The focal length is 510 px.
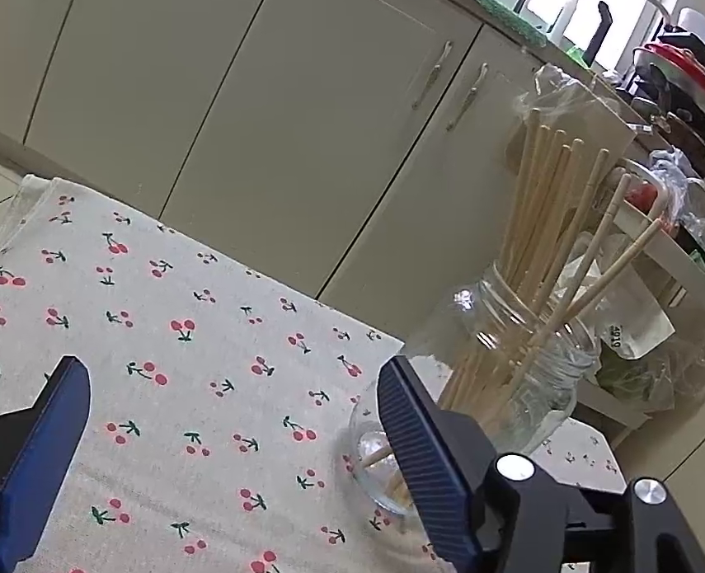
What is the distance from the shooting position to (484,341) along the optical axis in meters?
0.202

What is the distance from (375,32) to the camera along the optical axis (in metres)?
0.833

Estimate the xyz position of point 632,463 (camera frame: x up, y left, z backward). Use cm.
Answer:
(-39.4, -64.0, -95.4)

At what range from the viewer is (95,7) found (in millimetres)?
796

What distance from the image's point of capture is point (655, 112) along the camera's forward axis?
0.945 meters

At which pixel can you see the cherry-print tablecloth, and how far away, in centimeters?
(202, 440), 20.5 centimeters

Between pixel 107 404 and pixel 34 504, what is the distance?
0.126 m

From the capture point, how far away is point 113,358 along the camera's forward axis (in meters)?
0.208

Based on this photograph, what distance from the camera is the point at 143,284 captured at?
0.852 feet

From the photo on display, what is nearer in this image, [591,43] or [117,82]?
[117,82]

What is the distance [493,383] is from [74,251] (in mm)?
217

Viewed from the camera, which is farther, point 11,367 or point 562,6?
point 562,6

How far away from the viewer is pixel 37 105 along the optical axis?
890mm

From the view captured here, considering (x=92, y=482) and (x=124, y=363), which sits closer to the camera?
(x=92, y=482)

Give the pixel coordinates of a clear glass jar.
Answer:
(524, 358)

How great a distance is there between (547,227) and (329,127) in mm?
755

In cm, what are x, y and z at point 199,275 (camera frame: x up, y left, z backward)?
(0.6, 9.2, -29.7)

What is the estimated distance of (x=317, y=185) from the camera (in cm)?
97.0

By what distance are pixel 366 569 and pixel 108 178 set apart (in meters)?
0.998
